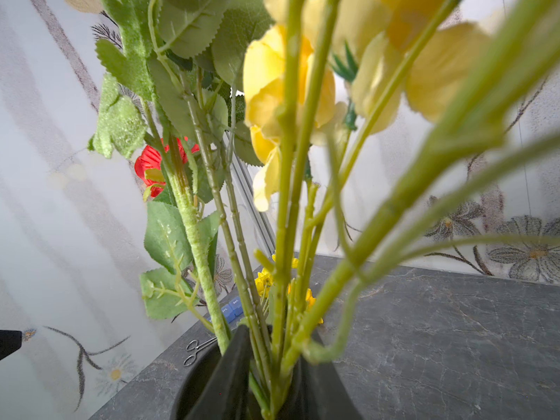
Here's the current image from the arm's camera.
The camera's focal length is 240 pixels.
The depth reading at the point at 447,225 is 0.420 m.
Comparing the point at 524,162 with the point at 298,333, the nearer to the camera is the point at 298,333.
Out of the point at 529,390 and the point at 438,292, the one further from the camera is the point at 438,292.
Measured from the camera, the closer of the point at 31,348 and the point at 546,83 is the point at 546,83.
